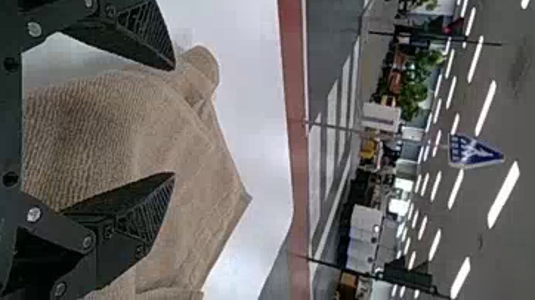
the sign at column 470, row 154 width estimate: 0.44 m
